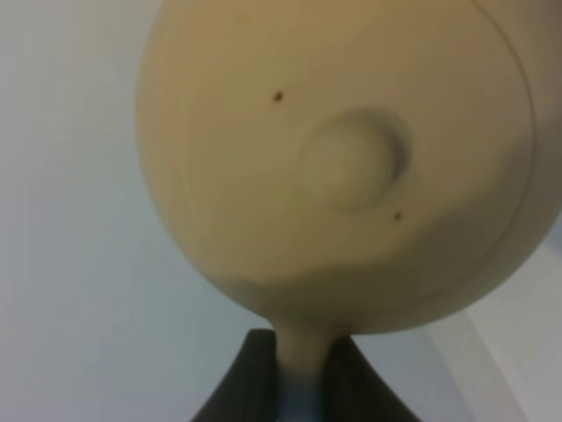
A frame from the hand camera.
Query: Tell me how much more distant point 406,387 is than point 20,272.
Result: 0.053 m
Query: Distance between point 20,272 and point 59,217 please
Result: 0.031 m
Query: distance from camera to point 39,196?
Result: 0.229 m
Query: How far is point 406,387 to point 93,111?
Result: 0.211 m
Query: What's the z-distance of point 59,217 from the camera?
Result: 0.233 m
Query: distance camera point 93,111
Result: 0.222 m
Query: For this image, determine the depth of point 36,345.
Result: 0.250 m
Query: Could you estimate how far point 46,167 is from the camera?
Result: 0.225 m
